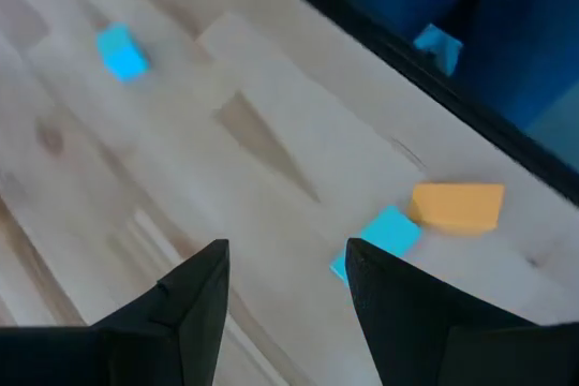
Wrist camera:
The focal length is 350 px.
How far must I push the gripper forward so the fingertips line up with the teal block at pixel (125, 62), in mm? roughly 225 millimeters
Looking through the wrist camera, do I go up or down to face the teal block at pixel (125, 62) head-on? up
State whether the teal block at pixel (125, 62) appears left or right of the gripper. left
